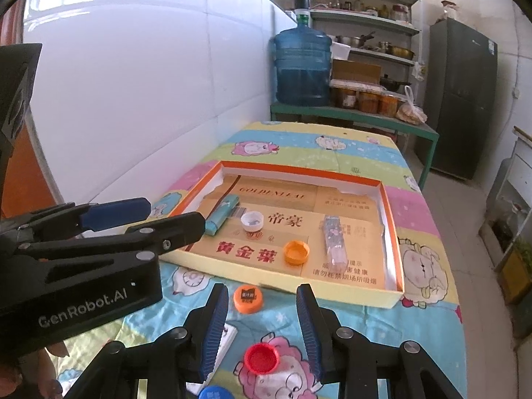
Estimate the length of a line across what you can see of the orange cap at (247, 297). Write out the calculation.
True size: about 3.0 cm
Opposite edges: (246, 284), (249, 313)
Size in pixels = sqrt((249 - 246)^2 + (313 - 284)^2) = 29 px
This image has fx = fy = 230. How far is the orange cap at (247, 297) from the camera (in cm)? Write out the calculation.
Depth = focal length * true size / size in pixels = 230 * 3.0 / 29 = 23.8 cm
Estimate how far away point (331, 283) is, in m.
0.20
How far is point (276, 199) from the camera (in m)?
0.36
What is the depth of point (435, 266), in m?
0.24
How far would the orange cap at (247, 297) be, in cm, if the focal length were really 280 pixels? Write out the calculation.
Depth = focal length * true size / size in pixels = 280 * 3.0 / 29 = 29.0 cm
